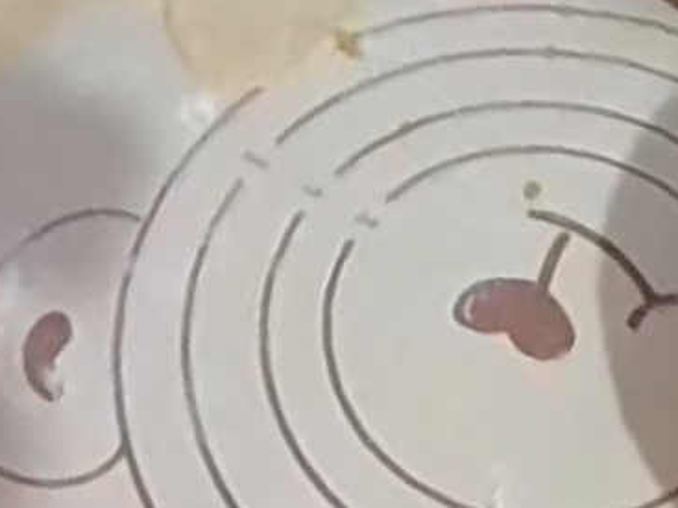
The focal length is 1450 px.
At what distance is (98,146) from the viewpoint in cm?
44.1

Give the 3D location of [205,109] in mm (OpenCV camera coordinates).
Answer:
(-40, -44, 445)

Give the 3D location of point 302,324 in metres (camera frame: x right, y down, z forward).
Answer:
(-0.010, 0.019, 0.403)

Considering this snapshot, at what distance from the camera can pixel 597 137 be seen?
43.6 centimetres

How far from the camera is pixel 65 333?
40.5cm

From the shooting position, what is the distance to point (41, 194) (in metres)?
0.432

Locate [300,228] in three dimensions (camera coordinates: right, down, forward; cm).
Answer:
(-1.1, -0.7, 42.2)

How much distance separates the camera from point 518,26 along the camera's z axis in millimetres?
463

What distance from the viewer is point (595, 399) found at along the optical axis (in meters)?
0.387

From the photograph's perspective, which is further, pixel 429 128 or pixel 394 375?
pixel 429 128

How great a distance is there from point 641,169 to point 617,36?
0.054 m

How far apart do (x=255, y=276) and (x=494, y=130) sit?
0.087 meters

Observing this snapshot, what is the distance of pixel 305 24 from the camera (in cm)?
46.2

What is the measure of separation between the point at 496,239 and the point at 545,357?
41 mm

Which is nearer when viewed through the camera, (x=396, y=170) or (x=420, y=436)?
(x=420, y=436)

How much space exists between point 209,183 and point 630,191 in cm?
12.4

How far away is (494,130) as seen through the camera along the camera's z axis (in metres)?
0.438

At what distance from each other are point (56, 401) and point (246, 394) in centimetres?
5.1

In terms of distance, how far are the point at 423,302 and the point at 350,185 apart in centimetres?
4.5

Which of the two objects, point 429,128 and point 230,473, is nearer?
point 230,473

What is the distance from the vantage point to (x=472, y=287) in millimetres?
406
